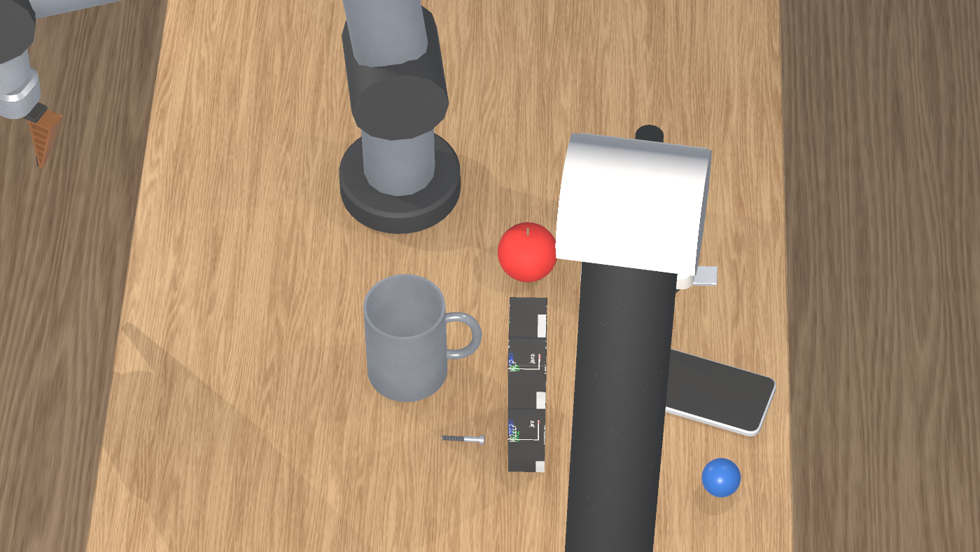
Question: Give the depth of the ball at (721, 477) relative to the camera. Answer in m.
Answer: roughly 2.97 metres

Question: I'm trying to figure out if point (69, 295) or the mug at (410, 337) is closer to the camera. Which?
Answer: the mug at (410, 337)

Question: distance from camera to the box at (527, 384) (m)?
Answer: roughly 2.90 metres

Question: If I'm looking through this camera, how far away is point (591, 228) (m)?
Answer: roughly 2.25 metres

Question: Where along the depth axis is the phone at (717, 394), counting from the camera (m)?
Answer: roughly 3.07 metres

Question: Give the depth of point (676, 461) relative to the camera. Answer in m.
Answer: roughly 3.03 metres

